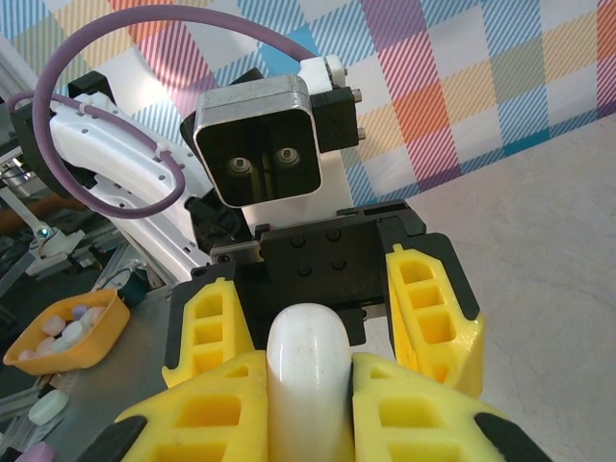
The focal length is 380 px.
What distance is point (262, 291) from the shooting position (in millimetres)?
177

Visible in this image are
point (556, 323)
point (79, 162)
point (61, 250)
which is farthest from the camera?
point (61, 250)

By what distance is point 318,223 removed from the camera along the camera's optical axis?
0.563ft

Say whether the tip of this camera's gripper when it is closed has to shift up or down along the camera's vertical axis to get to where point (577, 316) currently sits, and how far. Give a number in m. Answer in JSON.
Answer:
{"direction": "down", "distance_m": 0.056}

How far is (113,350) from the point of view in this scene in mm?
725

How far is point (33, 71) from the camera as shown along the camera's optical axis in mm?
623

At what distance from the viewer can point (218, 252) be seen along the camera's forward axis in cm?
17.6

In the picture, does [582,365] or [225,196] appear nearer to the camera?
[225,196]

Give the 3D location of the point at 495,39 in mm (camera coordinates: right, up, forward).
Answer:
(320, 321, 625)

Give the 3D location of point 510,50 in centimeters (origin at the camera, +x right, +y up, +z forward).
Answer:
(35.1, 30.8, 63.5)

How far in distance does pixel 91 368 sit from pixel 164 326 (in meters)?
0.158

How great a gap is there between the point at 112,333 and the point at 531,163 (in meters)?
0.822

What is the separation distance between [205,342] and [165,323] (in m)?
0.645

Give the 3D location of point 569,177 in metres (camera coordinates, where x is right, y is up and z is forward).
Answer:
(0.405, 0.083, 0.570)

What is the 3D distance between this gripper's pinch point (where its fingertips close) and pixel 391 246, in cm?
7.3

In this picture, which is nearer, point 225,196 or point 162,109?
point 225,196

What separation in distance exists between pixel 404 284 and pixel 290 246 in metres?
0.055

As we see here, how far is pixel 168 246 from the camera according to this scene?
0.414 metres

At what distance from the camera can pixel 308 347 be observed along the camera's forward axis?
0.265ft

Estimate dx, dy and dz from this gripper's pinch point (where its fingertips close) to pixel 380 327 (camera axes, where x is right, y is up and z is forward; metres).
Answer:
(0.102, -0.093, 0.413)

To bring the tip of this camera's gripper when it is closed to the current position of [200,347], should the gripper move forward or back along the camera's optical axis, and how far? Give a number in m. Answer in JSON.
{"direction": "forward", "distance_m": 0.036}

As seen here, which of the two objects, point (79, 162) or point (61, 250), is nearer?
point (79, 162)

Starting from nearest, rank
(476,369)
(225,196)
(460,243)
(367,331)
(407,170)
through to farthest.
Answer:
(476,369) < (225,196) < (367,331) < (460,243) < (407,170)

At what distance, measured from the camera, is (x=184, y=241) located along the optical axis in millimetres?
417

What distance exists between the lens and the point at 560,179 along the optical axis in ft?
1.885

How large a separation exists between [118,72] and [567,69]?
0.770 m

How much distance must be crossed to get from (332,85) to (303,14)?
1.701 ft
